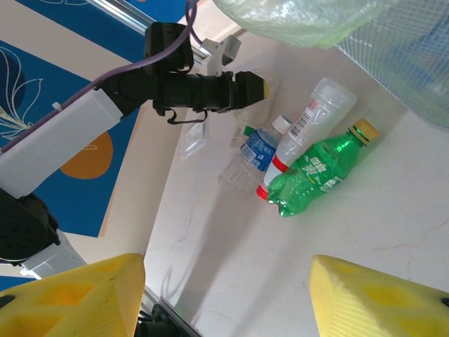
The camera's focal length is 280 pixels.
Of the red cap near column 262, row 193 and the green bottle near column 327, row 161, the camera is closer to the green bottle.
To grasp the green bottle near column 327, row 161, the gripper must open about 5.6 centimeters.
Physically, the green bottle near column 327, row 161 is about 15.6 centimeters in length.
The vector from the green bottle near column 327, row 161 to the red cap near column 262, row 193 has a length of 13.2 centimeters.
